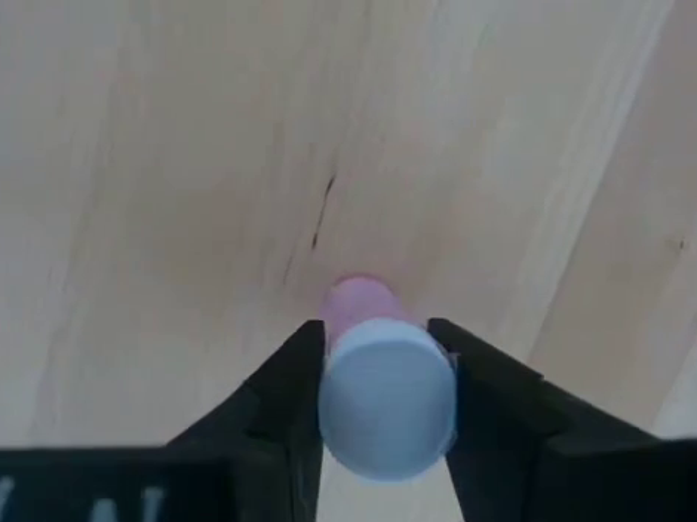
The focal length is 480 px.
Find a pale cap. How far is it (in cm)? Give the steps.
Location: (386, 401)
Edges: (387, 318), (387, 481)
Apparent size = 481 - 318 = 163 px
Actual size ≈ 2.8 cm
Depth = focal length × actual size / apparent size = 480 × 2.8 / 163 = 8.2 cm
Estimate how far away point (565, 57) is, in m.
0.13
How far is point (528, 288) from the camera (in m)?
0.14
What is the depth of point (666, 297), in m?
0.14
